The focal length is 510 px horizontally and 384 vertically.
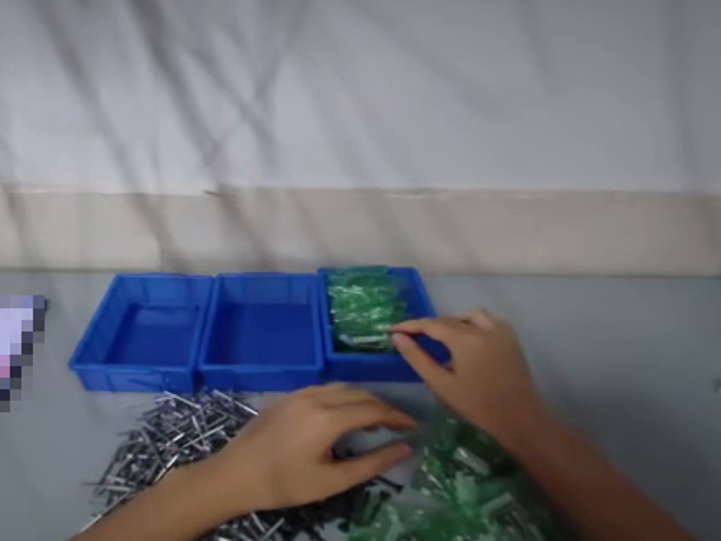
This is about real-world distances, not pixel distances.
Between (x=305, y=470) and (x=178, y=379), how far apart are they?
163 mm

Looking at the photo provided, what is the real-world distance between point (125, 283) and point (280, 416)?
0.247m

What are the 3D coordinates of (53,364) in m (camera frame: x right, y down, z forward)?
(-0.266, 0.110, 0.405)

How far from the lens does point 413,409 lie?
41.1 centimetres

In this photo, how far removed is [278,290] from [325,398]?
0.622 ft

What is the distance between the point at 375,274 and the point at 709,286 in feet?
1.234

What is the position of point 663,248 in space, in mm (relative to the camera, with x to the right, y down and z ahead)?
(309, -33, 605)

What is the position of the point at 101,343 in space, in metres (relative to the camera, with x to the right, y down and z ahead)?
(-0.221, 0.084, 0.406)

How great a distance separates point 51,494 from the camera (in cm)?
31.9

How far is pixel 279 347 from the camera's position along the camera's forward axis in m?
0.434

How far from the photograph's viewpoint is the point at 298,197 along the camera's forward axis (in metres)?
0.501

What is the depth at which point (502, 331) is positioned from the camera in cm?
39.1

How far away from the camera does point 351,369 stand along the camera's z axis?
0.421 metres

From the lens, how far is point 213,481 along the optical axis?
286 mm

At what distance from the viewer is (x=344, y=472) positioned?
0.991 feet

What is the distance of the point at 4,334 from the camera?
0.423 m
